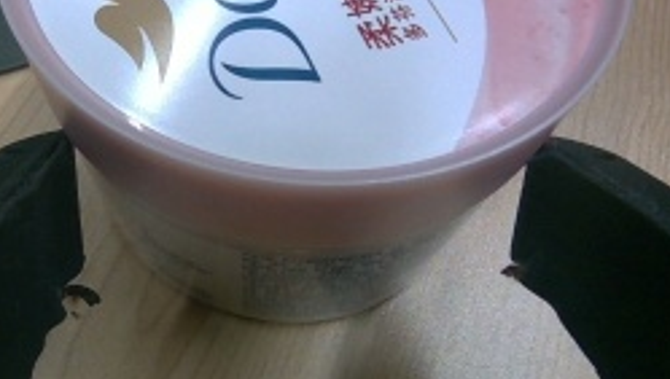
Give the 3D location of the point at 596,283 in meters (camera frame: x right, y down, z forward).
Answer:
(0.033, 0.012, 0.082)

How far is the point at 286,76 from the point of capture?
0.067 meters

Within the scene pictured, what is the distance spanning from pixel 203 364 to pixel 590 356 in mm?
74

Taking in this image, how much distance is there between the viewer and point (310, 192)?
0.063 meters

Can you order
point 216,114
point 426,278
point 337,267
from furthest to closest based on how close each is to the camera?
point 426,278 > point 337,267 > point 216,114

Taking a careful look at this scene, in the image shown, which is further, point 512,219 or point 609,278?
point 512,219

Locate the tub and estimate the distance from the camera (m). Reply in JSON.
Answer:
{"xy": [308, 55], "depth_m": 0.069}

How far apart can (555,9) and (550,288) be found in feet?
0.132

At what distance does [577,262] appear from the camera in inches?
3.34

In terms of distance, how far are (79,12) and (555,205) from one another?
0.227ft

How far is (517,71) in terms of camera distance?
0.072 metres

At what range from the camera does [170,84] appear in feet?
0.213

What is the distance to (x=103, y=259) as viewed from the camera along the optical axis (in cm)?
13.0

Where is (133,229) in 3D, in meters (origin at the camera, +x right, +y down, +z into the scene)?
(-0.035, 0.007, 0.098)

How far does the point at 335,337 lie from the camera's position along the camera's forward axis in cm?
13.1

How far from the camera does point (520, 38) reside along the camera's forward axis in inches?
2.91

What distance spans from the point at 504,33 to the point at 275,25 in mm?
28
